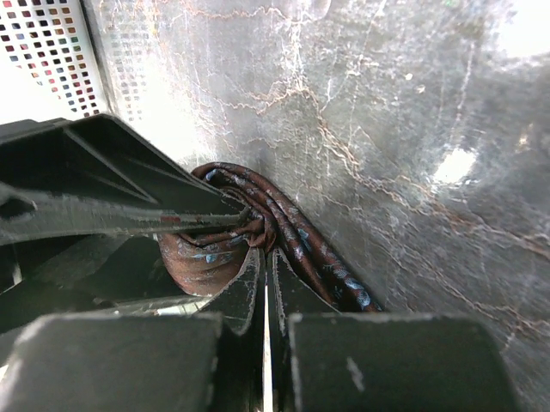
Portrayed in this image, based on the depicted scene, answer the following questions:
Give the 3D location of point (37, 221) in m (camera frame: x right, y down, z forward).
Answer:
(-0.077, 0.005, 0.108)

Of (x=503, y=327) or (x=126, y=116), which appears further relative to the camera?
(x=126, y=116)

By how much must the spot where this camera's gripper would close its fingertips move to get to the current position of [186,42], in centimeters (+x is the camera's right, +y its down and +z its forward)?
(-4.4, -10.7, 2.6)

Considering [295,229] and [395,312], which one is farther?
[295,229]

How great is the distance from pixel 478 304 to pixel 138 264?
14.2cm

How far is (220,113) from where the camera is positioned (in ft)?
0.546

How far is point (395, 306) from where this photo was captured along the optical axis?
0.335 feet

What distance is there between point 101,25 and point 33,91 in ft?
0.456

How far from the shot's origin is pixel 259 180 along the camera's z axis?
0.147 m

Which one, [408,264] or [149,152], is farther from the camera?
[149,152]

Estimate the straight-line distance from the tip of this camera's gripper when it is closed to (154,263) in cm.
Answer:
6.0

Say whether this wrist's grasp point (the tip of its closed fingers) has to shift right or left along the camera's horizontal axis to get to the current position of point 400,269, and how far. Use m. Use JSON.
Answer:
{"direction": "right", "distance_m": 0.038}

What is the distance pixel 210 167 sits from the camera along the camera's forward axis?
0.544 feet

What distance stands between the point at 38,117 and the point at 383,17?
1.602 ft

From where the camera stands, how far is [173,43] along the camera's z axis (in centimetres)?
19.1

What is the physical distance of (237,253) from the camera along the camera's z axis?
0.144 m

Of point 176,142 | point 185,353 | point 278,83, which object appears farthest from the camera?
point 176,142

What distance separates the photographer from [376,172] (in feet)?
0.300

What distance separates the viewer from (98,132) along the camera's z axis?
14.7cm

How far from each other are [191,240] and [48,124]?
0.233 ft

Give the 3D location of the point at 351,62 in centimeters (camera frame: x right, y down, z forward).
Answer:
(2.0, -3.7, 8.6)

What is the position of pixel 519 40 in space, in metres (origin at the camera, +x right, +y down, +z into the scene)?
(0.041, -0.028, 0.055)

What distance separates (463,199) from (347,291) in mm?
53

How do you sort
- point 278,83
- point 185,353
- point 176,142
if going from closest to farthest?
point 185,353, point 278,83, point 176,142

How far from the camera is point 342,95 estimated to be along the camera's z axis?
9.3cm

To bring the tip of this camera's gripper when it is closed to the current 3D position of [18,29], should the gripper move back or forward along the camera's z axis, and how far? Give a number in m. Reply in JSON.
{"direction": "forward", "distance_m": 0.221}

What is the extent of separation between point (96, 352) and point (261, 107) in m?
0.113
